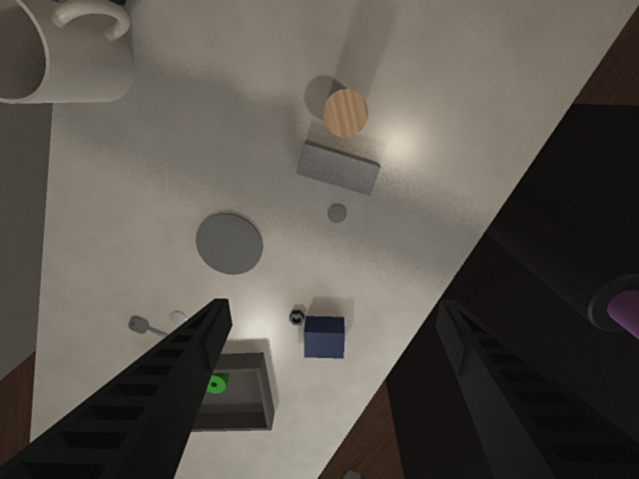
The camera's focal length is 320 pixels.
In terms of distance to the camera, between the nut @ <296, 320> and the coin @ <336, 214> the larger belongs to the nut.
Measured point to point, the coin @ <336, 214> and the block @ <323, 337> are 6.6 inches apart.
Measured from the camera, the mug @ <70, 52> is 10.2 inches away.
